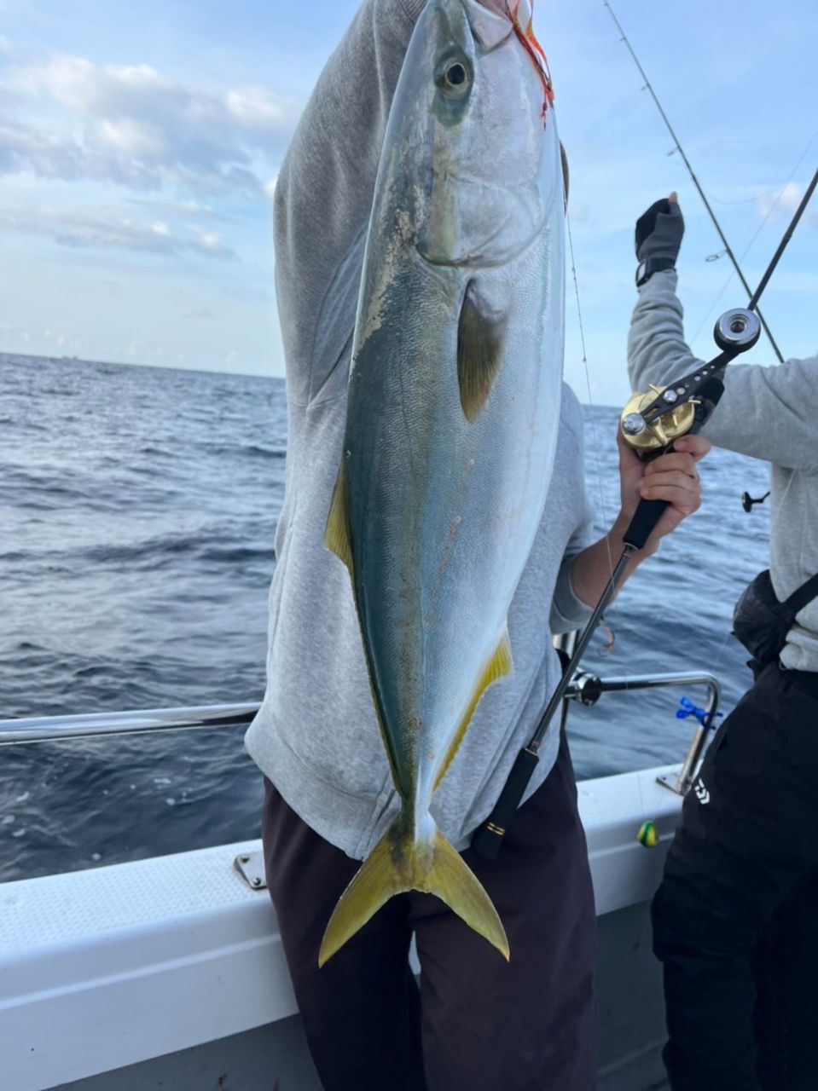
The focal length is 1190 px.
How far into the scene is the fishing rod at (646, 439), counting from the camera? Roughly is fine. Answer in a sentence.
The estimated depth of the fishing rod at (646, 439) from the camera is 1.06 m.
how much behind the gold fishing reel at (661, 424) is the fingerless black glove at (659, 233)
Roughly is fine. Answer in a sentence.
The additional distance from the camera to the fingerless black glove at (659, 233), beyond the gold fishing reel at (661, 424), is 0.43 m.
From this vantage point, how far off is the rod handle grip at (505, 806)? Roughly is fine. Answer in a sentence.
Seen from the camera, the rod handle grip at (505, 806) lies at a depth of 1.02 m.
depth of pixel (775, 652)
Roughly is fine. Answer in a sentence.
From the viewpoint of this photo, pixel (775, 652) is 1.32 m away.
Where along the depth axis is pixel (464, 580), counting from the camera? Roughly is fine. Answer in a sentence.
In this image, the depth of pixel (464, 580) is roughly 0.84 m.
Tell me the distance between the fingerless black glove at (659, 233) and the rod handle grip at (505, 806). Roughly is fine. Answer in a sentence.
The vector from the fingerless black glove at (659, 233) to the rod handle grip at (505, 806) has a length of 0.81 m.
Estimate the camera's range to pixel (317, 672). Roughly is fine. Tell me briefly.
The z-distance from the camera to pixel (317, 672) is 1.02 m.
